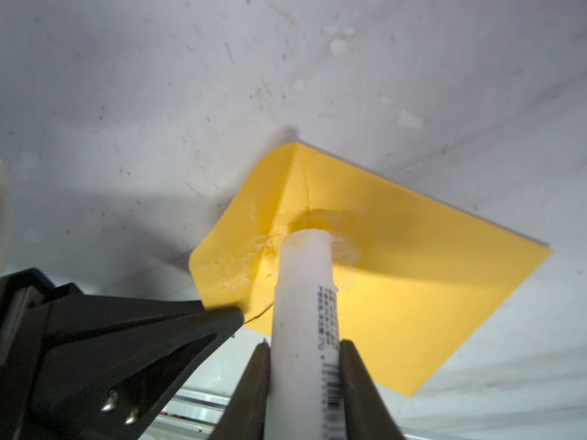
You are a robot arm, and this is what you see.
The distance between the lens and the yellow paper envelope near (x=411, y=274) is 12 cm.
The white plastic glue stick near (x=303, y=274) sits 9 cm from the camera.
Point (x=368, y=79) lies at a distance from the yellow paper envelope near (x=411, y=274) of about 8 cm.
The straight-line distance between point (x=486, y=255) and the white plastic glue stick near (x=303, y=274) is 8 cm.
